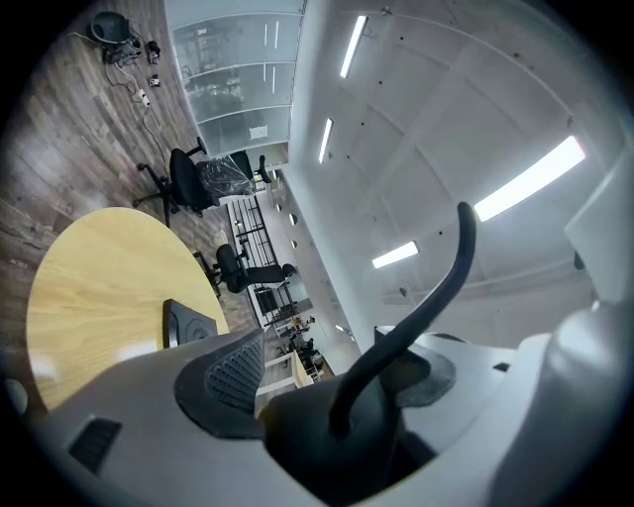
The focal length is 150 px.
Tell me: the spot at [325, 149] or the spot at [286, 253], which is nearer the camera? Reply in plain English.
The closer one is the spot at [325, 149].
Which is the far one, the spot at [371, 176] or the spot at [341, 328]? Reply in plain English.
I think the spot at [341, 328].
What distance separates the spot at [302, 165] from the camera in m? Reply in plain English.
Depth: 5.06 meters.
the spot at [374, 147] vs the spot at [350, 165], which is further away
Reply in plain English.
The spot at [350, 165] lies farther out.
